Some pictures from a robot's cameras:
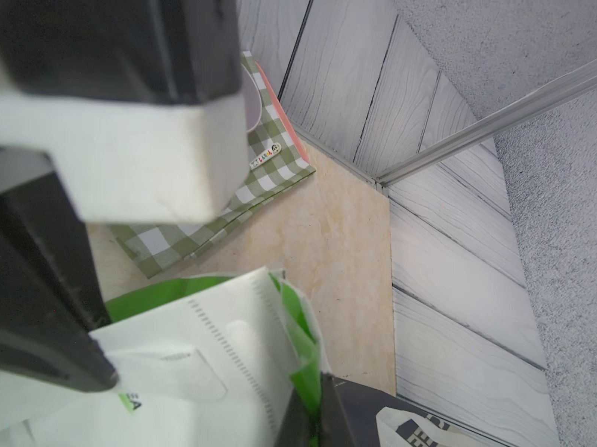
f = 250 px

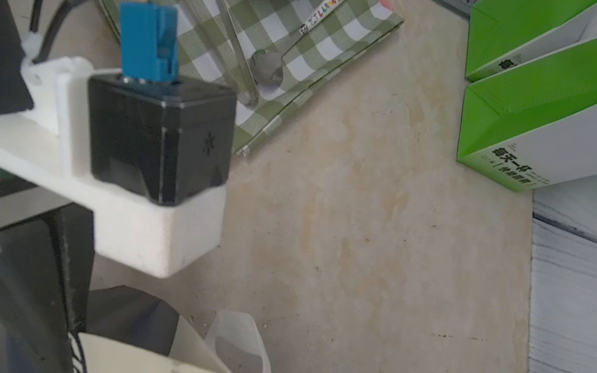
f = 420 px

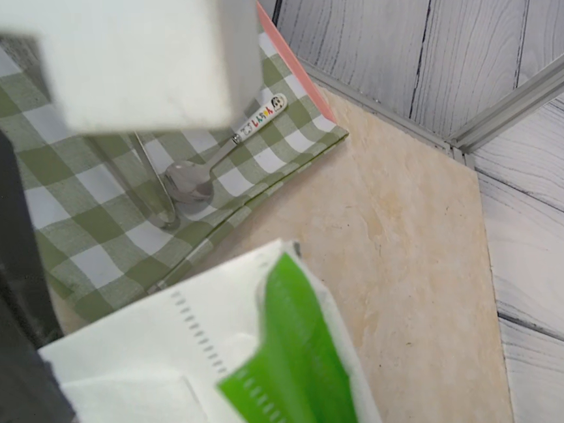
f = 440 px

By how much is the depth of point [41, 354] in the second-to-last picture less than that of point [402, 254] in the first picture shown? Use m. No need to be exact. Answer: 0.41 m
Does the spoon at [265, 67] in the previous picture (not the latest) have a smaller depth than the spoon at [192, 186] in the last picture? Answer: no
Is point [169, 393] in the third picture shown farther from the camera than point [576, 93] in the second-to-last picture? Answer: no
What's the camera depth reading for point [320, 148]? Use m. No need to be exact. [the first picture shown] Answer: 0.53 m
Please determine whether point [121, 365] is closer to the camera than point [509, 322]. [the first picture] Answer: yes
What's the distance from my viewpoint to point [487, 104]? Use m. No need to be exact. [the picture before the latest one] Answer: 0.56 m
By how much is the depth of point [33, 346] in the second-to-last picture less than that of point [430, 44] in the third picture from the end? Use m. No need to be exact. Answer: 0.24 m
